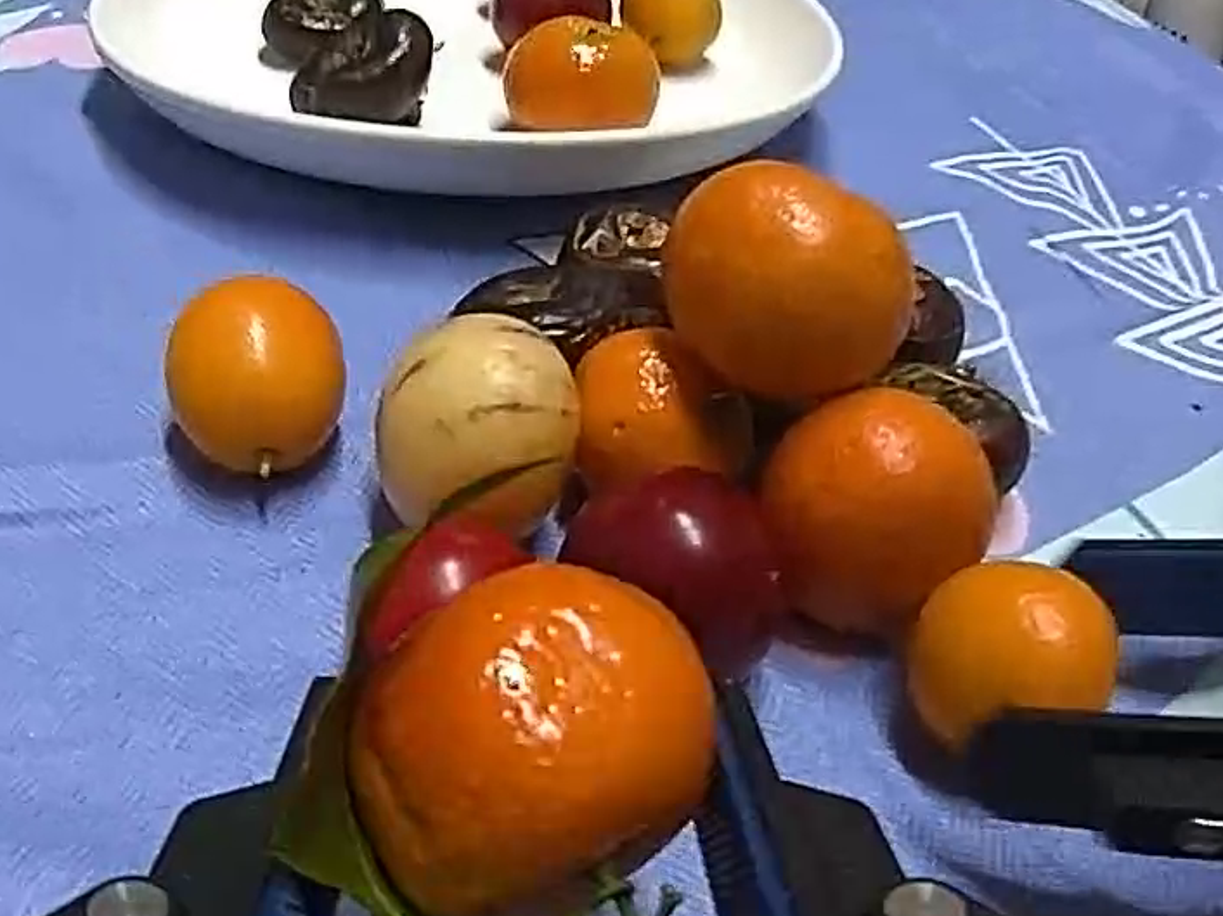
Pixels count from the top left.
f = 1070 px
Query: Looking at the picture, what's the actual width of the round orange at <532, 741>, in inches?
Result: 1.5 inches.
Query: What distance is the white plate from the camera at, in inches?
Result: 13.6 inches.
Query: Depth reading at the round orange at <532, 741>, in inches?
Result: 3.7 inches.
